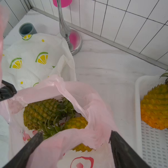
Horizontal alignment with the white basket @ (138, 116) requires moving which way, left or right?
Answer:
Right
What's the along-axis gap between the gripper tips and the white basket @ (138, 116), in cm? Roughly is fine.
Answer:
16 centimetres
